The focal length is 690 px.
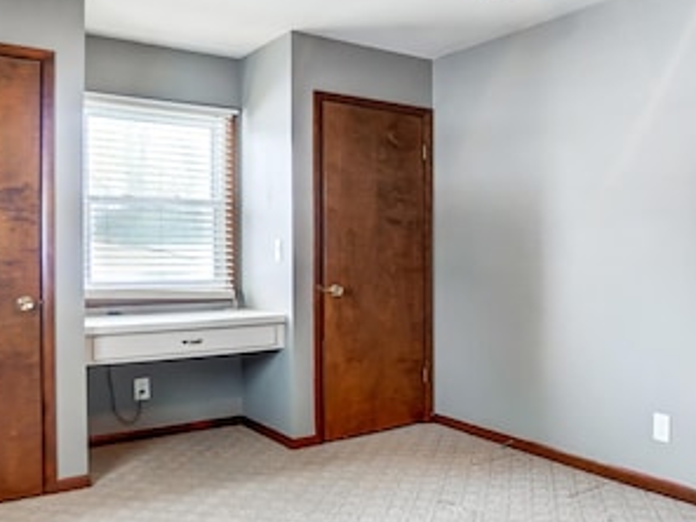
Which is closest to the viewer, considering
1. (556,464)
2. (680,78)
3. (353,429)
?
(680,78)

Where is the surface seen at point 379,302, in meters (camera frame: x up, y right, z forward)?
(-0.25, 0.21, 4.24)

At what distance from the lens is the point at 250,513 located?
9.97 ft

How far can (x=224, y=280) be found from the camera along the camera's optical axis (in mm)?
4517

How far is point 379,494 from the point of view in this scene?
125 inches

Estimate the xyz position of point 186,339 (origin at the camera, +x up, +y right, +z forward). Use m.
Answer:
(-0.41, -0.81, 3.80)

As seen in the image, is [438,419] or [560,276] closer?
[560,276]

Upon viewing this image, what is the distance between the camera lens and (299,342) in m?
4.00

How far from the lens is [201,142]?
4.48 meters

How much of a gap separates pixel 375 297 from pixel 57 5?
7.23 ft

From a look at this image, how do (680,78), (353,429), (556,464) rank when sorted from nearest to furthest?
1. (680,78)
2. (556,464)
3. (353,429)

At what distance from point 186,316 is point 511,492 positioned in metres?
2.03

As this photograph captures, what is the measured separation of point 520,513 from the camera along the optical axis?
287cm

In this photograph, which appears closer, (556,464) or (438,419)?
(556,464)

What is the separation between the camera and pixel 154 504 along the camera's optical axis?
3.21 metres

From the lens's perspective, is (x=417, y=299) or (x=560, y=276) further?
(x=417, y=299)

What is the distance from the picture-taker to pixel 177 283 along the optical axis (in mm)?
4387

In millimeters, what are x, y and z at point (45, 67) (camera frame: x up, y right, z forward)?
(888, -1344, 3380)

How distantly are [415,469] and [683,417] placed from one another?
1.34m

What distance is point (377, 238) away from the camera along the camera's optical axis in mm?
4222

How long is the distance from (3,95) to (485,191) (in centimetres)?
243

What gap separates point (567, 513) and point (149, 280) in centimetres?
270

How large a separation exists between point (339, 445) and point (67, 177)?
197cm
